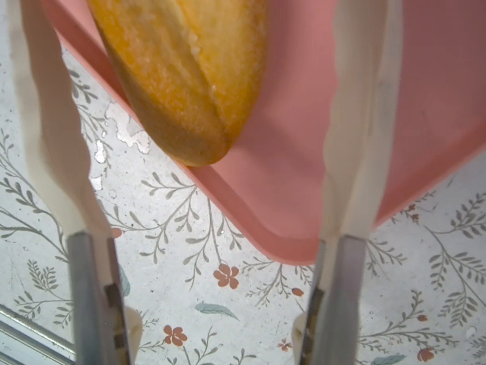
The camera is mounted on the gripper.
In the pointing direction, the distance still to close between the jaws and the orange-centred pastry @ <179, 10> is 0.038 metres.
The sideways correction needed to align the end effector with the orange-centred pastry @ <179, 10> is 0.009 metres to the left.
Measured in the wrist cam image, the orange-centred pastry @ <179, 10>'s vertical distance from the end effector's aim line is 0.097 metres up.
